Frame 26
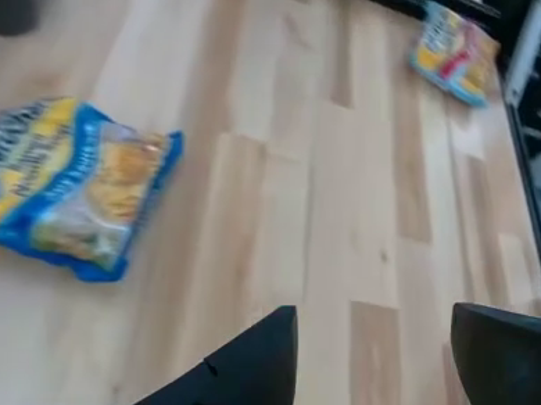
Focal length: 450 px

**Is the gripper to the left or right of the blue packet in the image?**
right

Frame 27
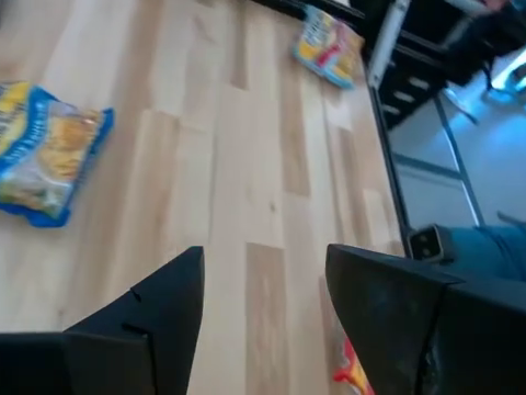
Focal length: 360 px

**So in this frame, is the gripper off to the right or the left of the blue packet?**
right

